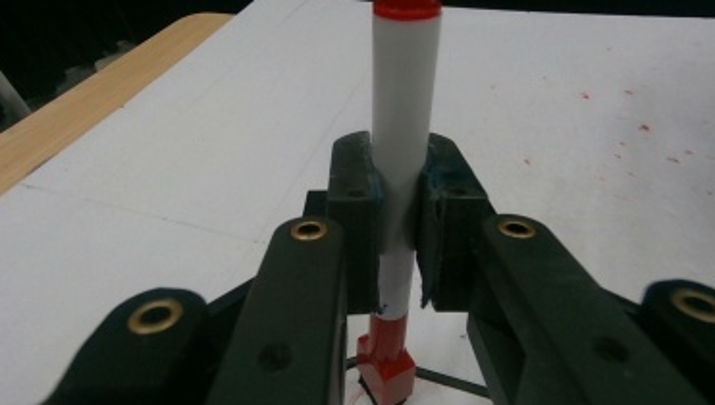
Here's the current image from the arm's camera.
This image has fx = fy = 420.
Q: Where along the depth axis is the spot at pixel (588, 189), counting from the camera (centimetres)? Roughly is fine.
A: I'd say 19 centimetres.
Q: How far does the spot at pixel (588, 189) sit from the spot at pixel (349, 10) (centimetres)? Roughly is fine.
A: 26 centimetres
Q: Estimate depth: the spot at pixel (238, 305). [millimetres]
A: About 74 millimetres.
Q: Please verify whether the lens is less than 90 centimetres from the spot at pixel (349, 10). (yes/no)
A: yes
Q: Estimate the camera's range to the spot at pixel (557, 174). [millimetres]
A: 204 millimetres, roughly.
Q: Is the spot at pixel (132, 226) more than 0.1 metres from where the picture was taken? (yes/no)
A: yes
